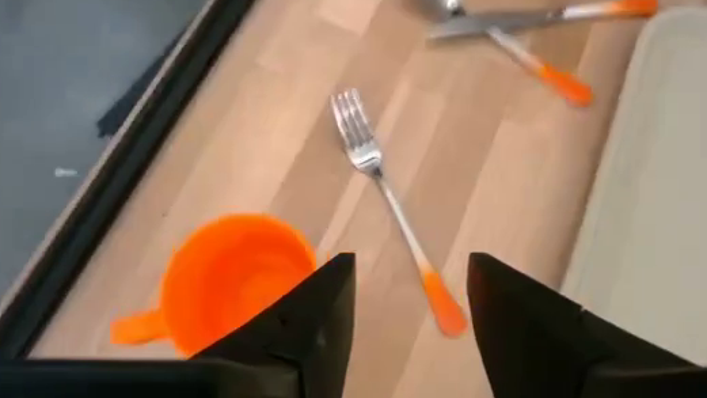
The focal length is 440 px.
[request] i need the depth for the surface at (609,204)
A: 0.220 m
B: 0.354 m
[reply] B
[request] How far is the surface at (300,200) from me, looking through this camera?
A: 0.169 m
B: 0.356 m
C: 0.080 m
D: 0.038 m
[reply] B
[request] Checking: how far is the surface at (293,313) from my camera right now?
A: 0.020 m
B: 0.038 m
C: 0.132 m
D: 0.071 m
[reply] D
[request] The surface at (536,322) and the surface at (300,200): distance?
A: 0.183 m
B: 0.297 m
[reply] B
[request] Please compute the straight-line distance between the surface at (698,314) and the surface at (293,313).
A: 0.785 m
B: 0.395 m
C: 1.560 m
D: 3.100 m
[reply] B
[request] From where this photo was taken, how far away is the surface at (647,93)?
A: 0.612 m
B: 0.386 m
C: 0.243 m
[reply] B
[request] quick check: the surface at (698,314) or the surface at (37,74) closer to cam?
A: the surface at (698,314)
B: the surface at (37,74)
[reply] A
